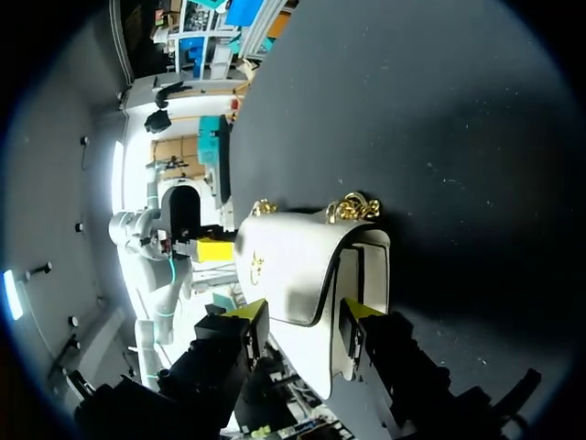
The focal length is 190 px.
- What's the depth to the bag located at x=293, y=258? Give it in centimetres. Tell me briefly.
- Approximately 11.6 cm.
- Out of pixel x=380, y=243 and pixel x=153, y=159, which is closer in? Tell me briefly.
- pixel x=380, y=243
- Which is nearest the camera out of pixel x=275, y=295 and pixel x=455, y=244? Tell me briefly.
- Pixel x=455, y=244.
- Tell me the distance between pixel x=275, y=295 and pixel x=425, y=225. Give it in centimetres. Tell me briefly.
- Straight line: 10.6 cm.
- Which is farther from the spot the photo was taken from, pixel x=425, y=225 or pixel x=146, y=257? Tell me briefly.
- Pixel x=146, y=257, I'd say.
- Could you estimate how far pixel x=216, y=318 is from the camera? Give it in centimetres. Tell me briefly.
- Estimated at 7.5 cm.
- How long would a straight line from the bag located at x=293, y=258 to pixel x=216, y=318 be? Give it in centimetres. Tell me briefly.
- Somewhere around 5.8 cm.
